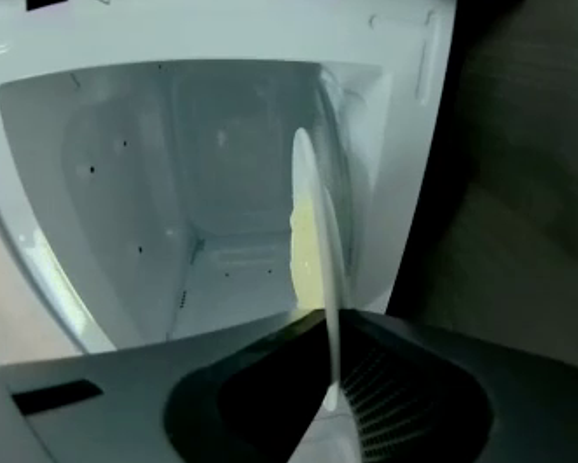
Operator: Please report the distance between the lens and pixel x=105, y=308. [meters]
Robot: approximately 0.232 m
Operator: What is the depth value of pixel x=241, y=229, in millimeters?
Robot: approximately 455 mm
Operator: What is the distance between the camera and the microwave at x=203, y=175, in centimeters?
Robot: approximately 39.4 cm
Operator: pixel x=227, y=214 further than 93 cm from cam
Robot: no
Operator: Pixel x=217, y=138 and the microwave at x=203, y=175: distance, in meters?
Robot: approximately 0.063 m
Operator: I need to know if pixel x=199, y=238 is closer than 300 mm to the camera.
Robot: no
